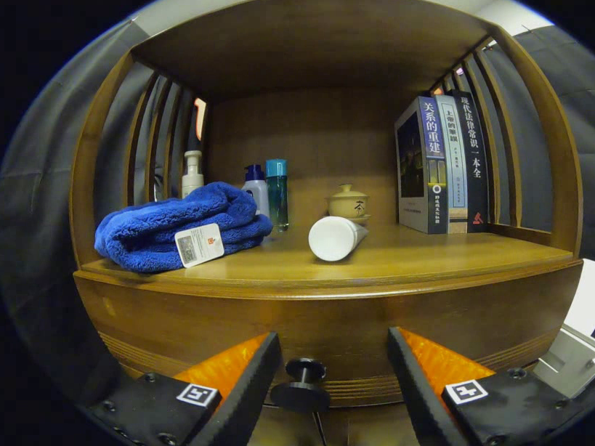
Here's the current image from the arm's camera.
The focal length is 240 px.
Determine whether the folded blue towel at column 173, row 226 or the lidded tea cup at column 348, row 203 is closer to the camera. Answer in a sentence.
When the folded blue towel at column 173, row 226 and the lidded tea cup at column 348, row 203 are compared by distance to the camera, the closer is the folded blue towel.
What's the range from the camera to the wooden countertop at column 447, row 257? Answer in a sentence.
The wooden countertop at column 447, row 257 sits 17.7 cm from the camera.
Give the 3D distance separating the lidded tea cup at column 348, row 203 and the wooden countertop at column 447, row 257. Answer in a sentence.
The actual distance between the lidded tea cup at column 348, row 203 and the wooden countertop at column 447, row 257 is close to 26.5 cm.
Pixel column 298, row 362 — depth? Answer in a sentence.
The distance from the camera to pixel column 298, row 362 is 14.0 cm.
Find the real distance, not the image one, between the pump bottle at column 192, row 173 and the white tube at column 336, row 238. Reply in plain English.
Straight-line distance, the pump bottle at column 192, row 173 to the white tube at column 336, row 238: 37.9 cm.
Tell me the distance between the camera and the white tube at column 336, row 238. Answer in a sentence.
The z-distance from the camera to the white tube at column 336, row 238 is 19.2 cm.
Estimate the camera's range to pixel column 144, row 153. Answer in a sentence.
Pixel column 144, row 153 has a depth from the camera of 34.5 cm.
